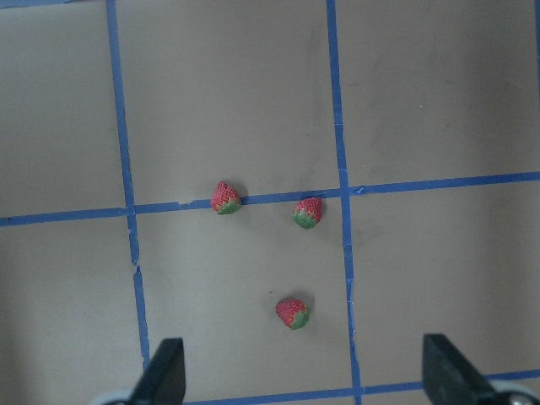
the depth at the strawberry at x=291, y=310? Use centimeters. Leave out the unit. 43.3
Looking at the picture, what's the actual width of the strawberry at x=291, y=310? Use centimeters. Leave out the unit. 3.1
